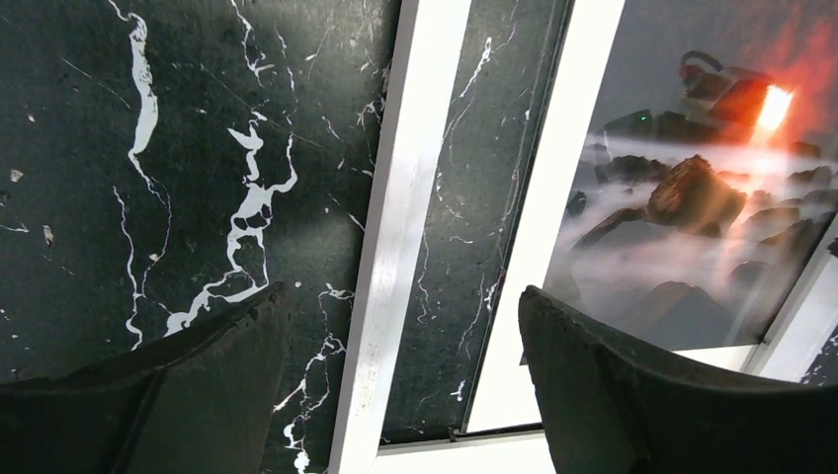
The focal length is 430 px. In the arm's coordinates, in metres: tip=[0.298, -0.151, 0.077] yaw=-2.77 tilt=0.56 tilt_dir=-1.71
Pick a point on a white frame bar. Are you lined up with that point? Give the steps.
White frame bar: pixel (432, 25)
Where the gripper would land: (383, 255)
Error right in the image ≈ 0.022 m
Error up in the image ≈ 0.087 m
Image right, in the arm's axes = (cos(yaw), sin(yaw)) = (cos(-2.77), sin(-2.77)) = (-0.932, -0.363)
Image up, in the arm's axes = (-sin(yaw), cos(yaw)) = (0.363, -0.932)
Move = error right × image right + error up × image up = 0.022 × (-0.932, -0.363) + 0.087 × (0.363, -0.932) = (0.011, -0.089) m
New position = tip + move = (0.298, -0.151) + (0.011, -0.089) = (0.309, -0.240) m
Distance to move = √(0.011² + (-0.089)²) = 0.090 m
Lined up (within 0.02 m)? 0.090 ≥ 0.02, so no
